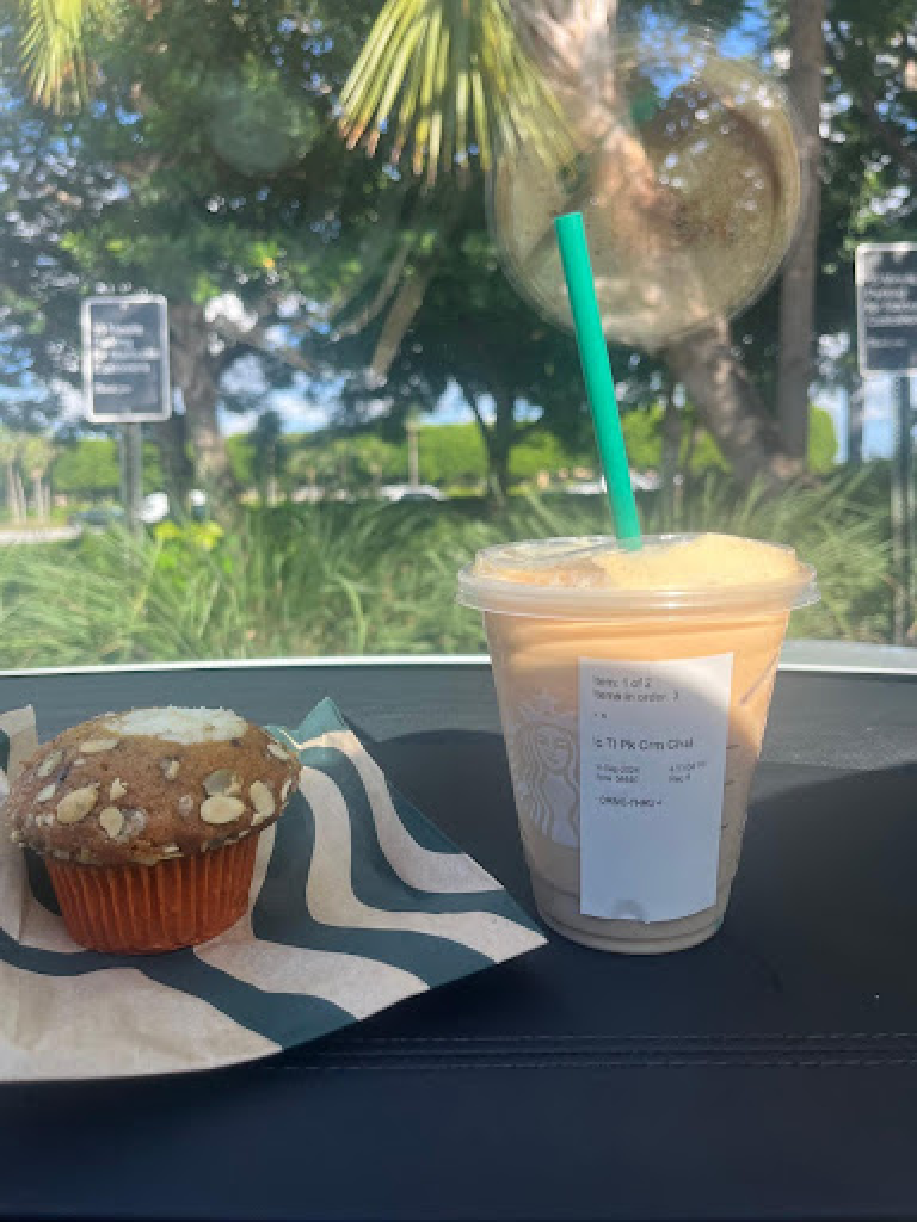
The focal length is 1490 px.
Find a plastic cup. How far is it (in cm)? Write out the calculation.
Location: (631, 736)
Opposite edges: (612, 540), (650, 951)
Size in the image = √((650 − 612)² + (951 − 540)²) = 413 px
Real size ≈ 11.8 cm
Depth = focal length × real size ÷ size in the image = 1490 × 11.8 ÷ 413 = 42.6 cm
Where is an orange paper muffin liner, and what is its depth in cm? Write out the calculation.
Location: (156, 900)
Opposite edges: (63, 912), (249, 886)
Size in the image = √((249 − 63)² + (912 − 886)²) = 188 px
Real size ≈ 5.3 cm
Depth = focal length × real size ÷ size in the image = 1490 × 5.3 ÷ 188 = 42.0 cm
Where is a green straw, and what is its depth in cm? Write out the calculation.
Location: (598, 375)
Opposite edges: (567, 213), (631, 550)
Size in the image = √((631 − 567)² + (550 − 213)²) = 343 px
Real size ≈ 10.3 cm
Depth = focal length × real size ÷ size in the image = 1490 × 10.3 ÷ 343 = 44.7 cm
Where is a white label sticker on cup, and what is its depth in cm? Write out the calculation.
Location: (653, 786)
Opposite edges: (643, 920), (660, 662)
Size in the image = √((660 − 643)² + (920 − 662)²) = 259 px
Real size ≈ 7.3 cm
Depth = focal length × real size ÷ size in the image = 1490 × 7.3 ÷ 259 = 42.0 cm
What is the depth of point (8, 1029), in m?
0.372
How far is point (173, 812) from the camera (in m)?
0.432
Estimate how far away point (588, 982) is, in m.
0.399
